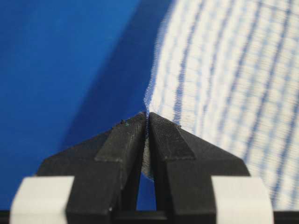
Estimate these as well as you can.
(1) Can you tell how much farther the camera is from the spot at pixel [18, 173] than from the spot at pixel [67, 168]? A rough figure will do.
Solution: 127 millimetres
(2) Let me know the depth of the spot at pixel [50, 75]. A rough figure will do.
Solution: 244 millimetres
(3) Which is the closer of the two, the spot at pixel [16, 176] or the spot at pixel [83, 52]?
Solution: The spot at pixel [16, 176]
(4) Estimate how far from the lens the spot at pixel [131, 129] is. A rough figure will do.
Solution: 128 millimetres
(5) distance from camera to the spot at pixel [16, 73]? A rough figure will do.
Solution: 244 millimetres
